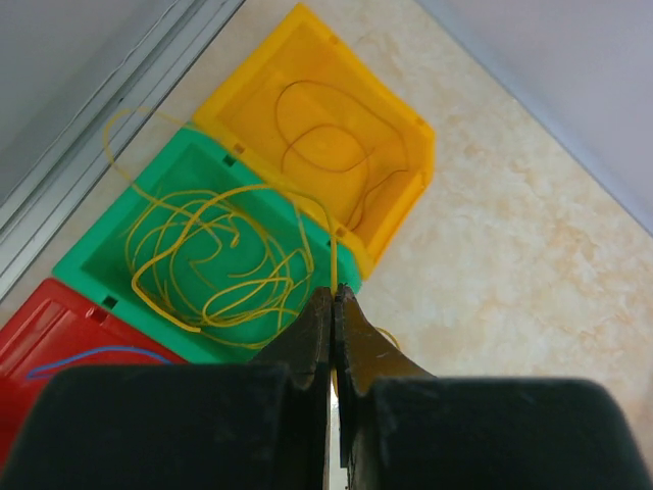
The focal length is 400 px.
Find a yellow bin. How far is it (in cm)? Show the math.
Pixel: (302, 112)
Edge pixels: (246, 61), (407, 211)
Apparent size = √((407 - 246)² + (211 - 61)²) = 220 px
Physical size ≈ 17.7 cm
Depth = focal length × physical size / apparent size = 400 × 17.7 / 220 = 32.2 cm
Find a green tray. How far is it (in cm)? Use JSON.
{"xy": [191, 163], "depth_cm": 28.2}
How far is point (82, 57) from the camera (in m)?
0.302
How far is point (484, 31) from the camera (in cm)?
41.8
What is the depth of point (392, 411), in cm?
3.2
